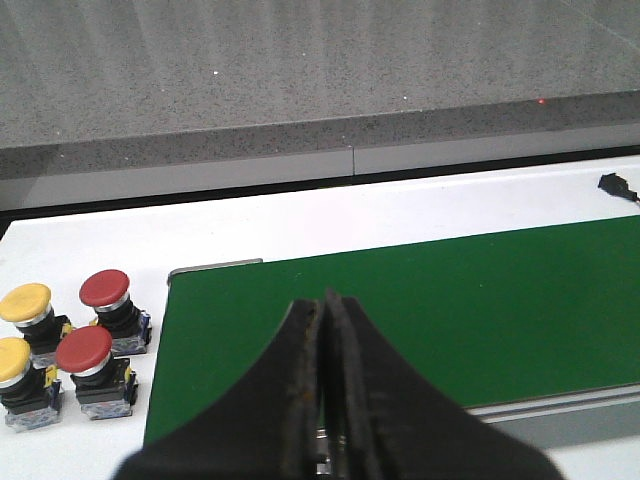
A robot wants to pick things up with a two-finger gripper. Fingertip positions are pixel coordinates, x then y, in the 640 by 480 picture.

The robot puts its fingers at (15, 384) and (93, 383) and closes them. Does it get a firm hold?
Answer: No

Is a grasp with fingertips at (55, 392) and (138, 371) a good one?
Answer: Yes

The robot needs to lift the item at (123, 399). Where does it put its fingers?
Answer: [[59, 373], [137, 368]]

